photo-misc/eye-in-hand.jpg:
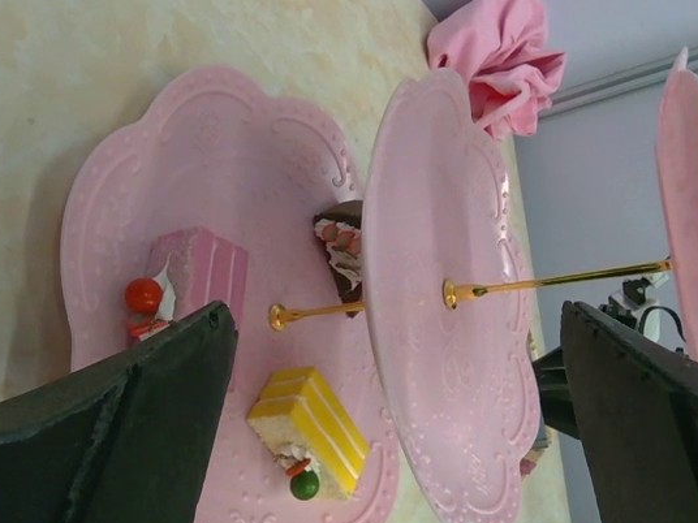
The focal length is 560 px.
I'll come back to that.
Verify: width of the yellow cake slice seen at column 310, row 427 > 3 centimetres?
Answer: yes
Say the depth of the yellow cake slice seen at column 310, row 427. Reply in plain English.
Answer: Its depth is about 26.7 centimetres.
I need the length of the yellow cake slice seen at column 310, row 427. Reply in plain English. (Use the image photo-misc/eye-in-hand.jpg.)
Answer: I'd guess 7.3 centimetres.
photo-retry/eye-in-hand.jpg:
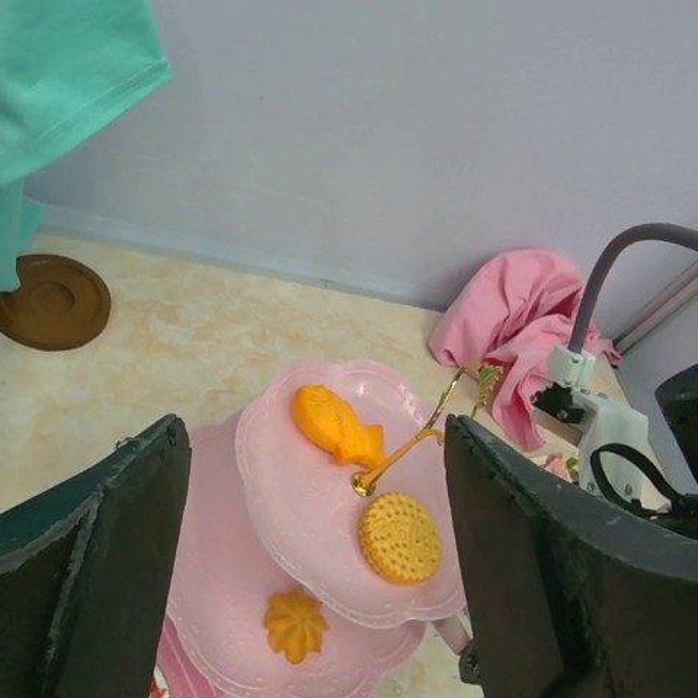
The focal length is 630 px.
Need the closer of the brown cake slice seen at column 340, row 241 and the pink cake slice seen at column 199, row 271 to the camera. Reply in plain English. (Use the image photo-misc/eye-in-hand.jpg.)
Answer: Pretty sure it's the pink cake slice.
